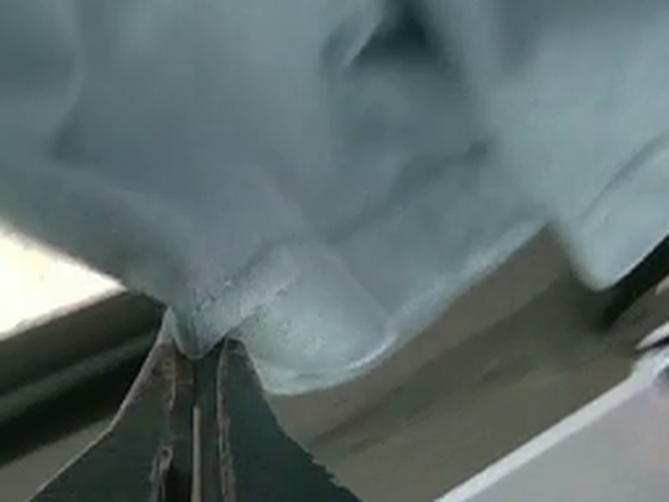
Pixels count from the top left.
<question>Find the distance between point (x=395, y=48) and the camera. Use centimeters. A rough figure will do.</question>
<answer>24 cm or so.</answer>
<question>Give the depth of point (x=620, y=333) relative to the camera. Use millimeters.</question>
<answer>That's 412 mm.</answer>
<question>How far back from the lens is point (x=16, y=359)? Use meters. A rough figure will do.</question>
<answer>0.22 m from the camera.</answer>
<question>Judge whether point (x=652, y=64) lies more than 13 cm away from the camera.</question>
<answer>Yep</answer>
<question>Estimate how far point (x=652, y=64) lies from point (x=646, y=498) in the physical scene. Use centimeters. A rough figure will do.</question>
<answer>The distance is about 38 cm.</answer>
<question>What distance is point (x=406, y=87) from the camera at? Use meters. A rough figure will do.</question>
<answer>Depth: 0.24 m.</answer>
